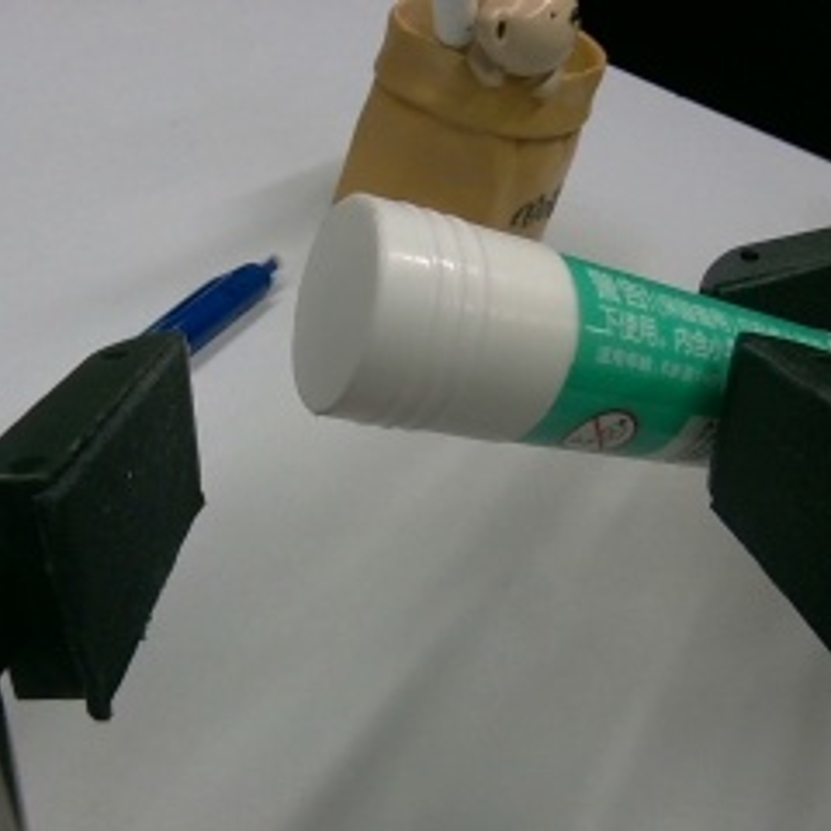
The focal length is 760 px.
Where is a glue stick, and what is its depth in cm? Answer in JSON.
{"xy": [476, 337], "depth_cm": 8.3}
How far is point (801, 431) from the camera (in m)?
0.086
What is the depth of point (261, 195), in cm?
28.9
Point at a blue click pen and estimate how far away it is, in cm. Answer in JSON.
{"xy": [230, 292], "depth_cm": 22.7}
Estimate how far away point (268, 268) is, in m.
0.243
